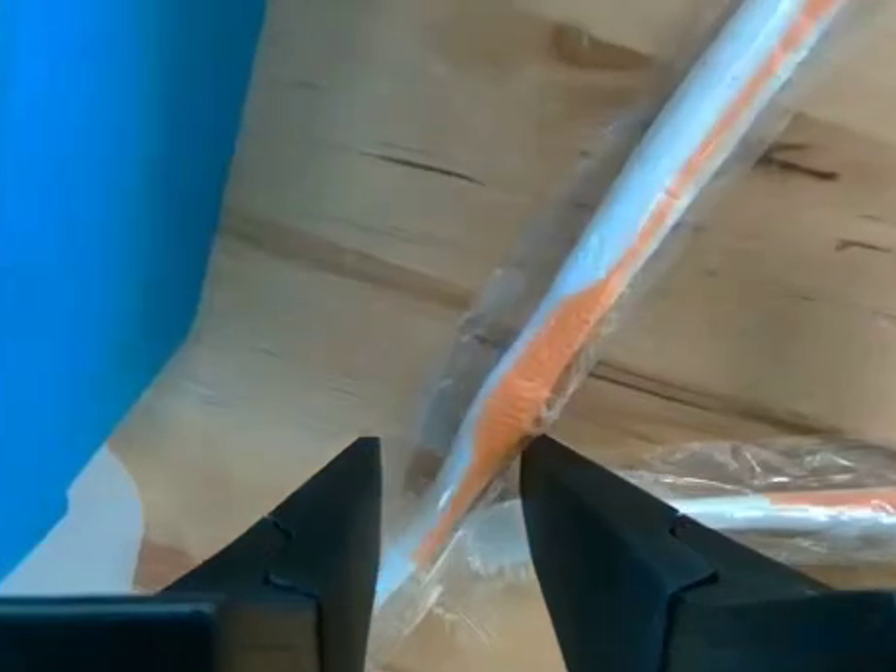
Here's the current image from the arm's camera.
1. offset fingertips→the white-and-orange toothbrush at x=584, y=272, gripper frame, all three axes
right by 19 mm / up by 31 mm / forward by 6 mm
